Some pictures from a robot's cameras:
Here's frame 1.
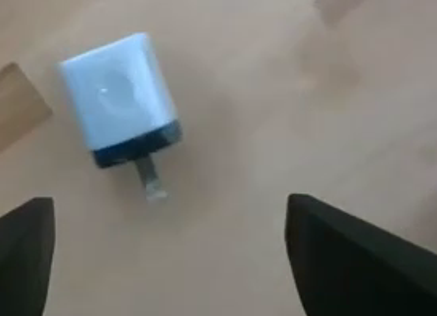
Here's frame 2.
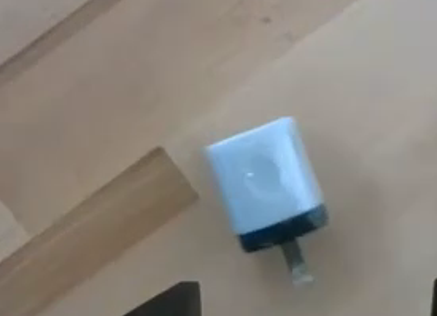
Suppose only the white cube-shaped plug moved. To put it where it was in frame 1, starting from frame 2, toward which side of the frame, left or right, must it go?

left

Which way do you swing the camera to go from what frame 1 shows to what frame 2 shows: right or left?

left

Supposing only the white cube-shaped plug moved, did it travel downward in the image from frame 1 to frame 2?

yes

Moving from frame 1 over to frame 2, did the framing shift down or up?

up

